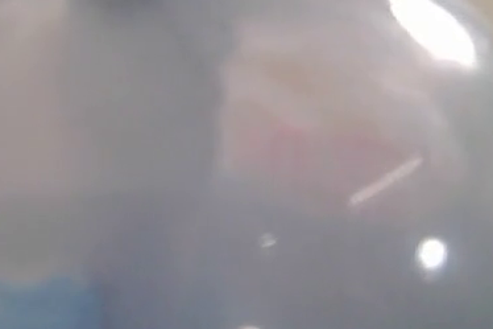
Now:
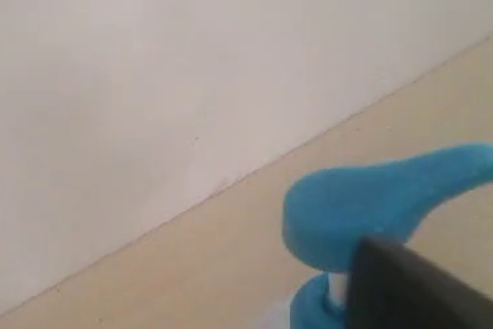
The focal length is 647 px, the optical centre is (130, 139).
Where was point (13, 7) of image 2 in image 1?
out of view
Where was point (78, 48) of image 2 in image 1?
out of view
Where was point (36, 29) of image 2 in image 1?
out of view
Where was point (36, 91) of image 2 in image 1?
out of view
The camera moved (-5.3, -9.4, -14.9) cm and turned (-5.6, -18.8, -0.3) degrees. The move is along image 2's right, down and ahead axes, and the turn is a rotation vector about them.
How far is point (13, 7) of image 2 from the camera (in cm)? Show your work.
Match in image 1: out of view, so can't triangulate
Depth ≈ 39.7 cm
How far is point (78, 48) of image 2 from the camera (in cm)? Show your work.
Match in image 1: out of view, so can't triangulate
Depth ≈ 43.0 cm
